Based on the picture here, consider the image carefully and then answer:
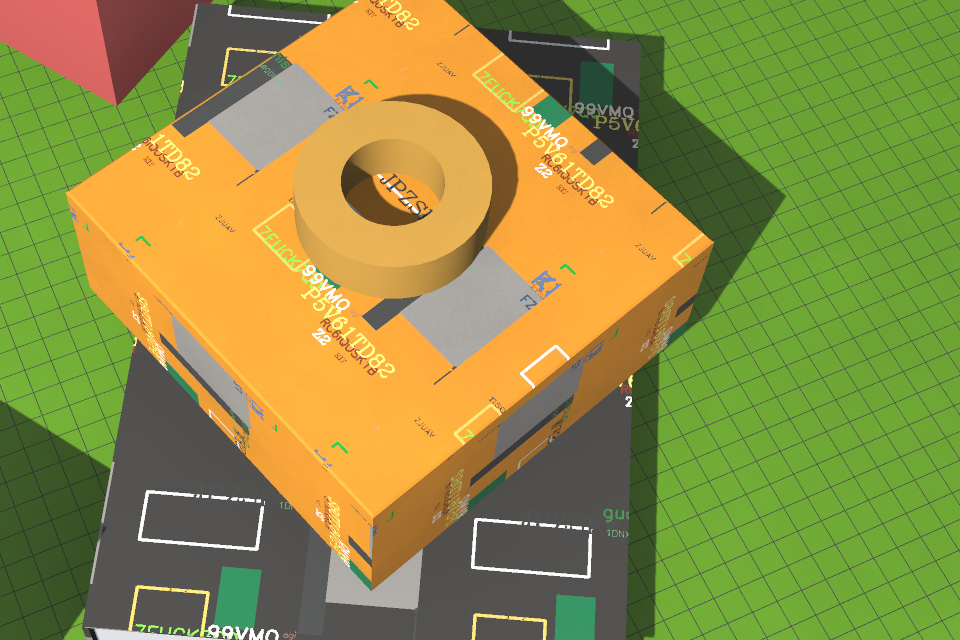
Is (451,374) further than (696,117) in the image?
No

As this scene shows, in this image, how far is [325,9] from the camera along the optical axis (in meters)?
0.709

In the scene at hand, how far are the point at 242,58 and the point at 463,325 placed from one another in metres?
0.176

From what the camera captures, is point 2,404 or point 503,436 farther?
point 2,404

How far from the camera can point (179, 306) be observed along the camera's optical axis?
0.537 meters

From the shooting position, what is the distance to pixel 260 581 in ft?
1.837

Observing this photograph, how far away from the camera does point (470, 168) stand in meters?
0.546

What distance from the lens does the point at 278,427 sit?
0.528 metres

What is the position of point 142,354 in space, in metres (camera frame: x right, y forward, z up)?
(-0.114, 0.597, -0.012)

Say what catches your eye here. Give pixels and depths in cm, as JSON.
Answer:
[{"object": "box", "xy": [370, 371], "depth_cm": 53.1}]

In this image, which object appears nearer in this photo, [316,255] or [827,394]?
[316,255]

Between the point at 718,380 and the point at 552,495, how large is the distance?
0.092 m

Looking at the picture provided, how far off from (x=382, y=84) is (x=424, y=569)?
0.159 m

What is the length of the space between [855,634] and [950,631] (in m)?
0.033

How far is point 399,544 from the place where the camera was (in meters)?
0.546

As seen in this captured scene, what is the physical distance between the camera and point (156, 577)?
559 mm

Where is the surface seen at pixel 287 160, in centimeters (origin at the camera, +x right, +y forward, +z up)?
(-6.2, 56.6, 5.1)

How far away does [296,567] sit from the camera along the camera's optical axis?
1.847 feet
